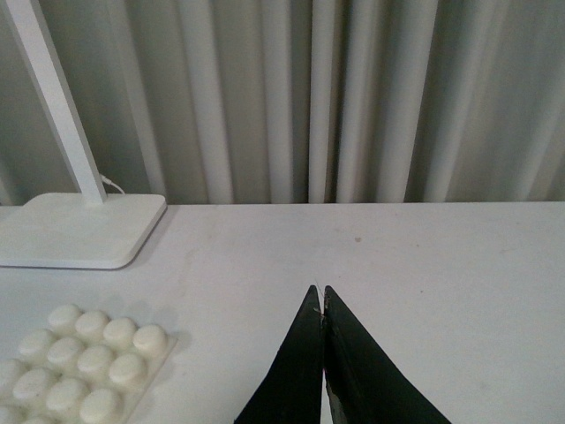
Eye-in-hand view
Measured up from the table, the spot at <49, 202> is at 1.8 cm.
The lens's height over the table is 27.7 cm.
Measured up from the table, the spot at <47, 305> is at 0.0 cm.
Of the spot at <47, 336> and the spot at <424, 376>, the spot at <47, 336> is higher.
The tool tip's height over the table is 20.5 cm.
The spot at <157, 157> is 7.2 cm above the table.
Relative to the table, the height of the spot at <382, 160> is 6.3 cm.
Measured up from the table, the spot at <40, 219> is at 1.7 cm.
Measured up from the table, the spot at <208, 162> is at 6.2 cm.
